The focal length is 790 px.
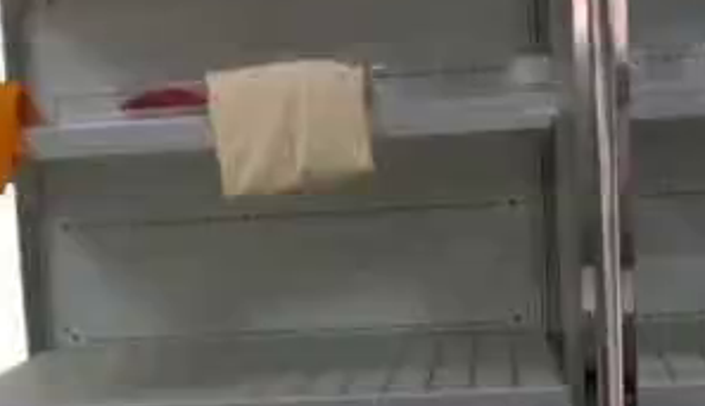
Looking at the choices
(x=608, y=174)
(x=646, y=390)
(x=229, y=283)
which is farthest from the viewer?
(x=229, y=283)

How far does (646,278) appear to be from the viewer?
128.2 cm

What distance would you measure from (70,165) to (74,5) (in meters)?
0.274

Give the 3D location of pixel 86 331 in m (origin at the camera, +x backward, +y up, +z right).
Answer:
(-1.459, -0.233, -0.470)

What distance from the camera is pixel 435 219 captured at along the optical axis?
4.415 ft

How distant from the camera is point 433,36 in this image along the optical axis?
1371 millimetres

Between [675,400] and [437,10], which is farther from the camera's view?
[437,10]

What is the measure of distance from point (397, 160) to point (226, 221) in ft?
1.037

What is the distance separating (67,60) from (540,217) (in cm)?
86.9

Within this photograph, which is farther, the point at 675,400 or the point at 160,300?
the point at 160,300

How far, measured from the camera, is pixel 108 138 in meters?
1.073

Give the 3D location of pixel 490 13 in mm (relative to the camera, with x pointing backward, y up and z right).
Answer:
(-1352, 315, 235)

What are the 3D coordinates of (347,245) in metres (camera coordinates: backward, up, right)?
(-1.373, -0.076, -0.005)

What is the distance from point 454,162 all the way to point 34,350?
810 millimetres

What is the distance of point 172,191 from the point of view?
1422 mm

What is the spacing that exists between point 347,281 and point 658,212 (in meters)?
0.543

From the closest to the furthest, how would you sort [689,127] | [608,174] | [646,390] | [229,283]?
[608,174] < [646,390] < [689,127] < [229,283]

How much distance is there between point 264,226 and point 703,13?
0.824 meters

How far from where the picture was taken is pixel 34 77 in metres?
1.505

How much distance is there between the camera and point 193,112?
111.1 centimetres

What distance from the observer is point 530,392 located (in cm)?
96.3

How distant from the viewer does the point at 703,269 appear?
1.267 meters

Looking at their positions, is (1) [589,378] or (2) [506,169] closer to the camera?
(1) [589,378]
